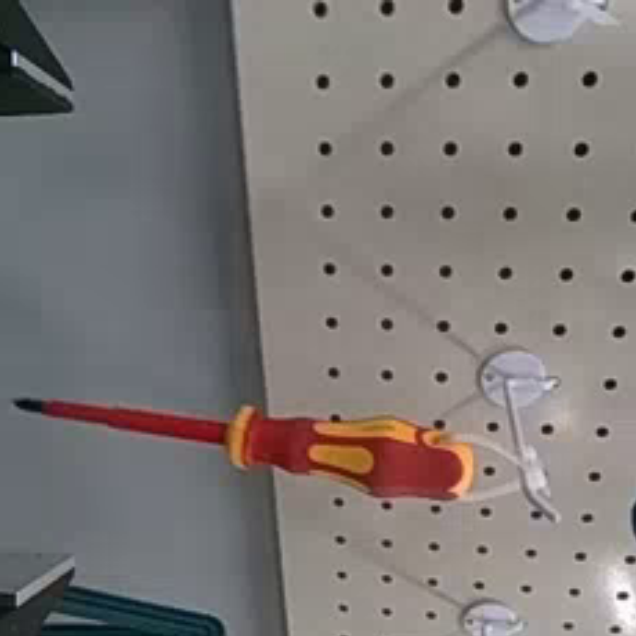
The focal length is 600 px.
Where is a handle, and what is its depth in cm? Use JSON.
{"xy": [388, 457], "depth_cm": 23.4}
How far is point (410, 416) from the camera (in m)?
0.329
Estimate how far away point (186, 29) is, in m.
0.290
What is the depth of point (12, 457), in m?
0.416
